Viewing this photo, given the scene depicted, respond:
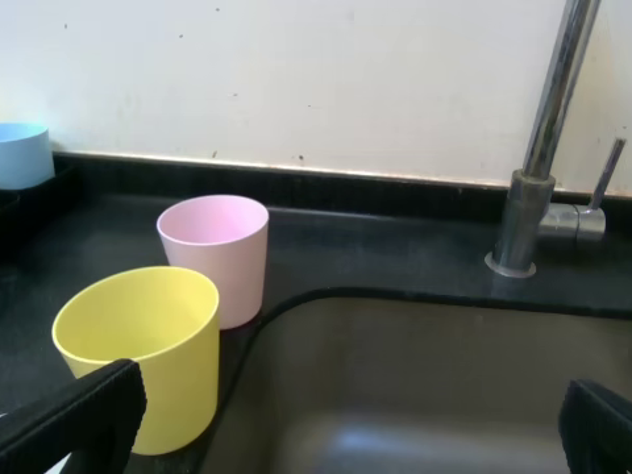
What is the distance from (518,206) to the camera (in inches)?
14.51

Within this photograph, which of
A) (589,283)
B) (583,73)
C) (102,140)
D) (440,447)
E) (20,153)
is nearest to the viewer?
(440,447)

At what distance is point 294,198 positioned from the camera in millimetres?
505

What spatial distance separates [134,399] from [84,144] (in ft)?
1.676

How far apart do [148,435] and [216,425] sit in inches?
1.64

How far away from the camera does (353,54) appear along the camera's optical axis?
43.4 centimetres

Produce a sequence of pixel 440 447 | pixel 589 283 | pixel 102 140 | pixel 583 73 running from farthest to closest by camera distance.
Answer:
pixel 102 140, pixel 583 73, pixel 589 283, pixel 440 447

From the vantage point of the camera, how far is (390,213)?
0.495 metres

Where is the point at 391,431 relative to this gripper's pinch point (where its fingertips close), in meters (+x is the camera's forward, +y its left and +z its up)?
(0.177, -0.041, -0.090)

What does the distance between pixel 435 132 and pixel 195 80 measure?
0.263 metres

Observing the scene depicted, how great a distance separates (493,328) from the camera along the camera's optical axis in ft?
1.156

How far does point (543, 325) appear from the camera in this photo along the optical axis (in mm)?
355

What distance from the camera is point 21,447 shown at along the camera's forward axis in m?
0.067

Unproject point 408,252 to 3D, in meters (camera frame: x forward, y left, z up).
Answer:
(0.434, -0.095, -0.015)

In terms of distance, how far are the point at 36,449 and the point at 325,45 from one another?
0.433m

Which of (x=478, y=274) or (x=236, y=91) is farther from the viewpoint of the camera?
(x=236, y=91)

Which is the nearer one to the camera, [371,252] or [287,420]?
[287,420]

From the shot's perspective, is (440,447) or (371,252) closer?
(440,447)

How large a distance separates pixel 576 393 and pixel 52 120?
0.588m

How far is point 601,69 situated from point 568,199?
5.26 inches

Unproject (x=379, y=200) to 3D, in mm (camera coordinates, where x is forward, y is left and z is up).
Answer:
(490, -74, 41)

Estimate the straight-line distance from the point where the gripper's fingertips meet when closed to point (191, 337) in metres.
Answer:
0.138

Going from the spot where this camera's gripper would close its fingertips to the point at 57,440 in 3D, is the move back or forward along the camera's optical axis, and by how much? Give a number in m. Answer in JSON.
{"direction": "back", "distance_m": 0.023}

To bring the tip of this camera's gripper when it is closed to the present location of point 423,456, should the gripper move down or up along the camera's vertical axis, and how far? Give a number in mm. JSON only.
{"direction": "down", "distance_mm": 99}

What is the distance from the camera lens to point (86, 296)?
23.9 centimetres

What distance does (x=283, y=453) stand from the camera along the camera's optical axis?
0.854ft

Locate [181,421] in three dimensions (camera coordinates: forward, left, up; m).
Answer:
(0.236, 0.072, -0.099)
